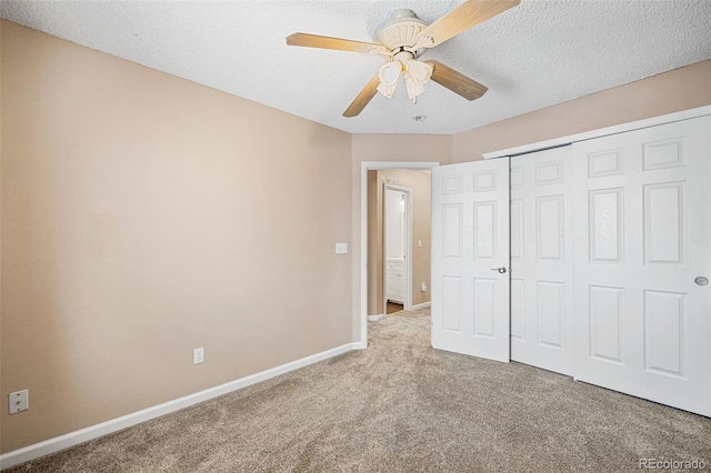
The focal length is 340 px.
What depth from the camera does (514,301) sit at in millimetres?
3307

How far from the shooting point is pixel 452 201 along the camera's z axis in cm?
358

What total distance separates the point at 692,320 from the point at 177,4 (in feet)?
12.1

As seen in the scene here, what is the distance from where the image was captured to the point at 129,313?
221 cm

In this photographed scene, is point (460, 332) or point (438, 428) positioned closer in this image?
point (438, 428)

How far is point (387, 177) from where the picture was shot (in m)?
5.25

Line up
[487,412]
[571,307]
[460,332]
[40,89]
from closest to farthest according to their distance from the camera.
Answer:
[40,89] → [487,412] → [571,307] → [460,332]

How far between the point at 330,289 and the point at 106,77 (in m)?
2.47

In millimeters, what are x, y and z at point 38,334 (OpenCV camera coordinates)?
(-1791, 555, 1897)

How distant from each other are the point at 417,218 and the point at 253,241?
11.6 feet

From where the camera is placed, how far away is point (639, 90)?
8.43 feet

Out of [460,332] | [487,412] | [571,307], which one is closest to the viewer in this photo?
[487,412]

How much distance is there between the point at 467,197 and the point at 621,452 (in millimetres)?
2310

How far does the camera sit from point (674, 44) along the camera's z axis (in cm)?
211

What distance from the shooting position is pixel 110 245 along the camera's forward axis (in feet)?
7.03

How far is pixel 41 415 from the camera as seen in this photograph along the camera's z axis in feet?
6.26

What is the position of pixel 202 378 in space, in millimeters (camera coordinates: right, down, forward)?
(-1164, 1079, 2561)

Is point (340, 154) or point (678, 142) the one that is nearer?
point (678, 142)

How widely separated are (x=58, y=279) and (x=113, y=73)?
1326 mm

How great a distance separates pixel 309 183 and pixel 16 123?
6.67 feet

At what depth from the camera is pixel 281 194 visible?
3080mm

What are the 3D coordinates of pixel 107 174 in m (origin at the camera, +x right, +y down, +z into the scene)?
(-1.58, -0.39, 2.14)

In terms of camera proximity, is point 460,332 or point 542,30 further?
point 460,332
